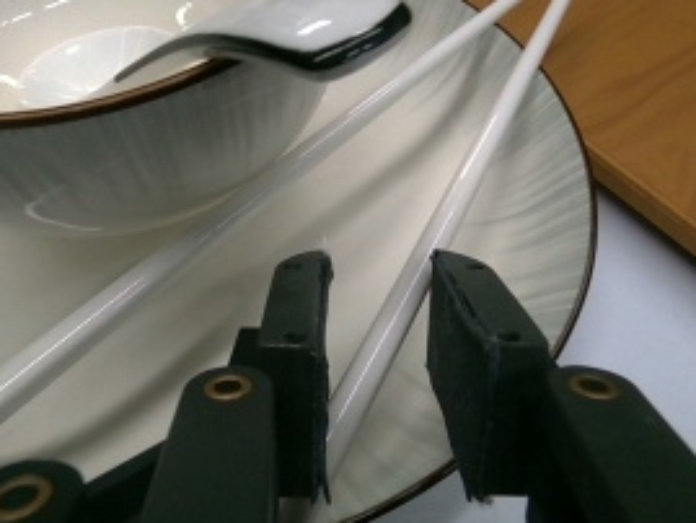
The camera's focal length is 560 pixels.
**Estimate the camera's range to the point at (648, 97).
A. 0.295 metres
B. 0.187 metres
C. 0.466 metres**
B

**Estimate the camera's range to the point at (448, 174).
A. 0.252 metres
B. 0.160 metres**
B

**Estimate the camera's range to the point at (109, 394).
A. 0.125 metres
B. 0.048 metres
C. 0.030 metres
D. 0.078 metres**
A

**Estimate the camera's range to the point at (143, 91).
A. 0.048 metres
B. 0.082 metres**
B

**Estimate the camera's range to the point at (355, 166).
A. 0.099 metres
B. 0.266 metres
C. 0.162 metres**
C

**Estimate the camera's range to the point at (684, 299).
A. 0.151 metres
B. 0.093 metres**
A

